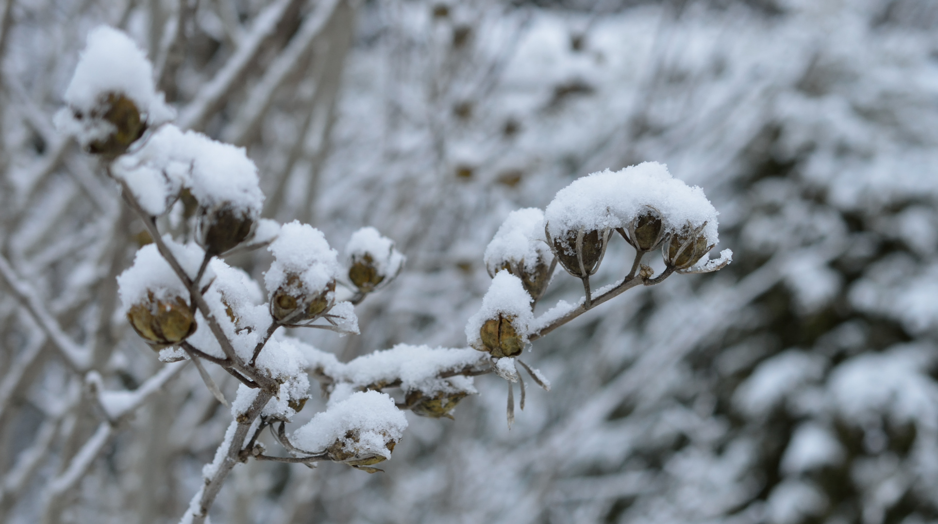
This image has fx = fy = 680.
[request] From the camera, how far is the dried seed pod seen at (356, 454)?
[reply] 21.7 cm
[request] Which one is closer to the lens, the snow-laden twig seen at (193, 292) or the snow cap on seed pod seen at (625, 209), in this image?
[reply] the snow-laden twig
[request] Roughly how long would you say the snow clump on branch seen at (201, 179) is?
[reply] 3.8 cm
[request] Roughly how long would you say the snow cap on seed pod seen at (625, 209) is?
[reply] 5.3 cm
[request] At what distance from the camera does the yellow-brown seed husk seen at (162, 320) appear?
[reply] 18.3 cm
[request] Give me the depth of the snow clump on branch seen at (201, 179).
[reply] 18.6 cm
